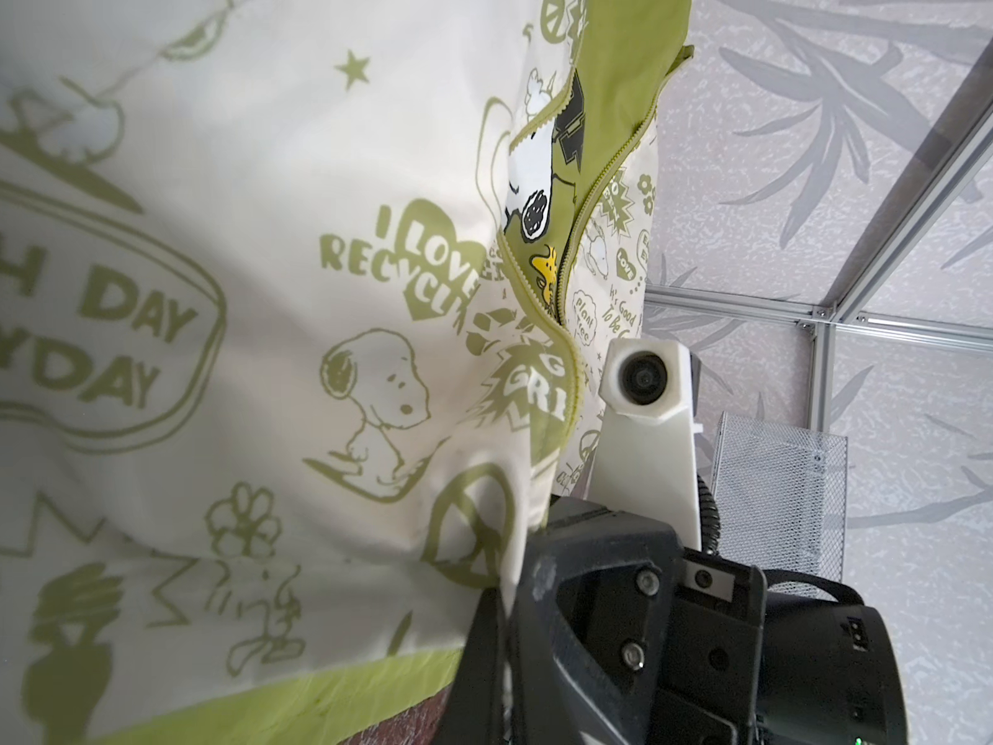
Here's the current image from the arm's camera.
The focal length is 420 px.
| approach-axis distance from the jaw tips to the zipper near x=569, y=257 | 272 mm |
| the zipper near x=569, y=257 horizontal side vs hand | right |
